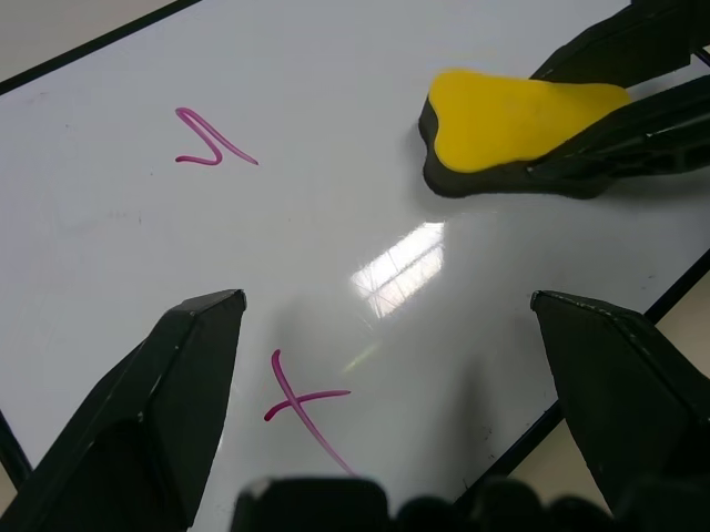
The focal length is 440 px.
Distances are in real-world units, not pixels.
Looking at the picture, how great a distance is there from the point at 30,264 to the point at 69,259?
1.1cm

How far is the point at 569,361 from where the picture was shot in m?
0.088

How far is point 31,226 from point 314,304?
9.1 centimetres

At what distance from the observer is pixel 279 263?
137 millimetres

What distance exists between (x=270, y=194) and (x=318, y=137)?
0.028m

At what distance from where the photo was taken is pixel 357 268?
138 millimetres

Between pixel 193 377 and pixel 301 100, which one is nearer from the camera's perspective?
pixel 193 377

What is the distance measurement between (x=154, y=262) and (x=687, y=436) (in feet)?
0.434

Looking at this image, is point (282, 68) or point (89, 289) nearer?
point (89, 289)

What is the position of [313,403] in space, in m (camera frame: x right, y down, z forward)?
(-0.012, 0.038, 0.123)

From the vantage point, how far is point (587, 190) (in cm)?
15.4

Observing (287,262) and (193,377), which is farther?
(287,262)

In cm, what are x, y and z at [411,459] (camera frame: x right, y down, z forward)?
(1.5, 5.2, 12.0)

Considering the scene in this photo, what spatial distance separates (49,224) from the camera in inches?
5.27

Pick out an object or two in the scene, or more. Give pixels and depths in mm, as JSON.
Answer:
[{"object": "cross", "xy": [294, 400], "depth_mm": 123}, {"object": "tick", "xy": [212, 143], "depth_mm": 149}]

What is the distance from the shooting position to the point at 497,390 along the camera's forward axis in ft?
0.417

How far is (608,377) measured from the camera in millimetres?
75

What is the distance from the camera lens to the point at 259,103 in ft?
0.514
